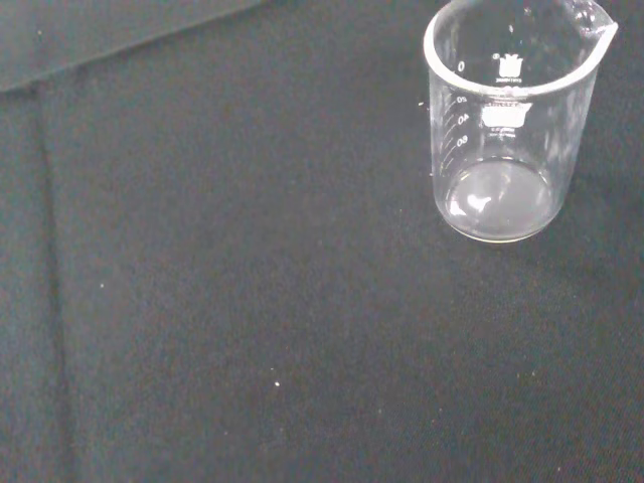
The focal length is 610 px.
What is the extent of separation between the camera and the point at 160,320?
0.25 metres

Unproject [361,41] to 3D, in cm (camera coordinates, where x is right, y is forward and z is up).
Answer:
(2.0, 33.0, 10.8)

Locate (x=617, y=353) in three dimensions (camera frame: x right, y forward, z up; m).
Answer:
(0.100, 0.212, -0.038)

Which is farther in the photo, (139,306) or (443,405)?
(139,306)

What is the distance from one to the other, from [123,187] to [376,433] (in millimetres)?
168

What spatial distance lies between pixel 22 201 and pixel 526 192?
9.08 inches

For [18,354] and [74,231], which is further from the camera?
[74,231]

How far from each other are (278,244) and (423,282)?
0.06 m

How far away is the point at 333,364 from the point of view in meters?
0.23

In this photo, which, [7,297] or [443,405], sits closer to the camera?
[443,405]

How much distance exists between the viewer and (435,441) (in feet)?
0.67

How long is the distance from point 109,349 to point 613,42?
27.0 centimetres

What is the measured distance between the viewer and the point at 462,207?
0.791 ft

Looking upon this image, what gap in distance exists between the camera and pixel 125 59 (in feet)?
1.16

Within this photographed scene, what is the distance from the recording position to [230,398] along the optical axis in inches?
8.80

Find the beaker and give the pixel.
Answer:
(507,125)

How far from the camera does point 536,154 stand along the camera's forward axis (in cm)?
21.3

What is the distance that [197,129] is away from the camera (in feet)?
1.01
